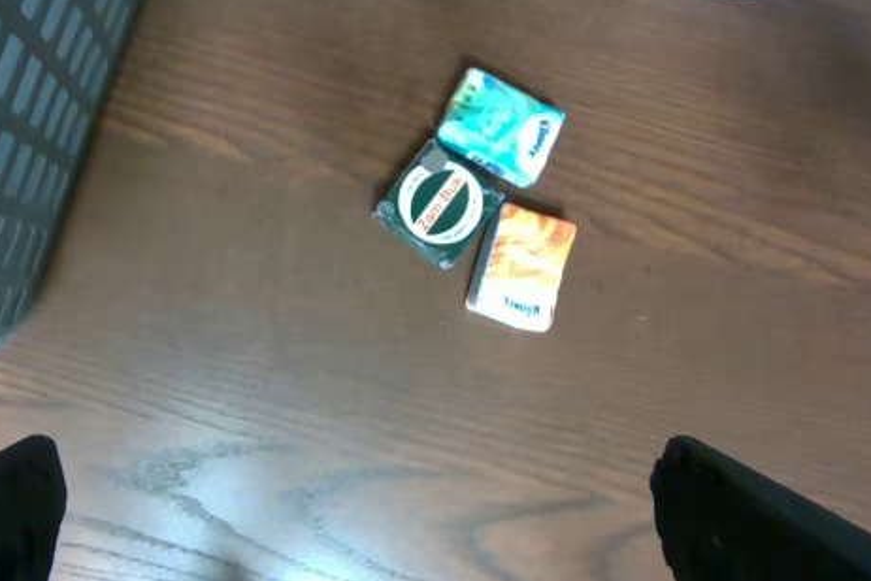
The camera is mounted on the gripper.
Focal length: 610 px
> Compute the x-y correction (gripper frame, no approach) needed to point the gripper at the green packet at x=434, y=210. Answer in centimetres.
Aligning the claw with the green packet at x=434, y=210 in the end effector's frame takes 5.3 cm to the right and 7.7 cm down.
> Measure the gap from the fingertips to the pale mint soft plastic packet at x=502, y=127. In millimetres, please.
342 mm, roughly.
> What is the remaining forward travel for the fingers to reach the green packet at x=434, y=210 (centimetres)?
Looks like 30.3 cm.
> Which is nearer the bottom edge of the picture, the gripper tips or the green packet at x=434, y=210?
The gripper tips are nearer the bottom of the picture than the green packet at x=434, y=210.
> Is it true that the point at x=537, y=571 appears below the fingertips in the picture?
Yes.
